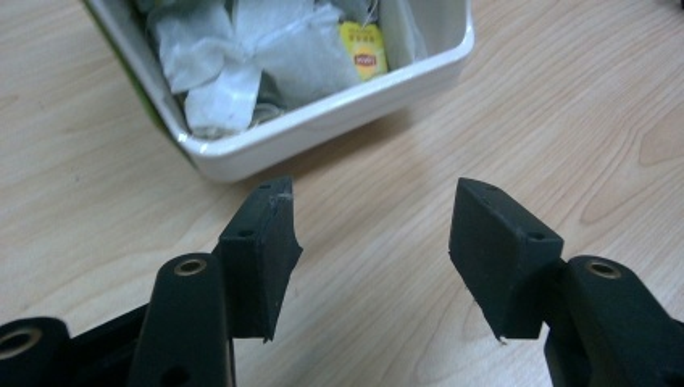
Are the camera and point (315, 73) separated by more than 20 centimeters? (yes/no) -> no
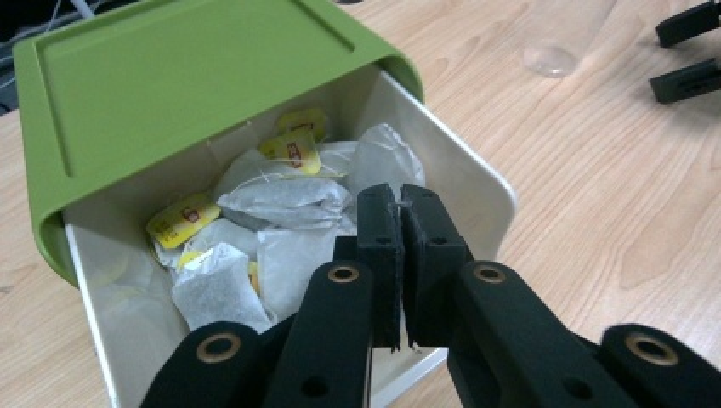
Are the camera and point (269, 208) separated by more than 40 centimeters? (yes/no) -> no
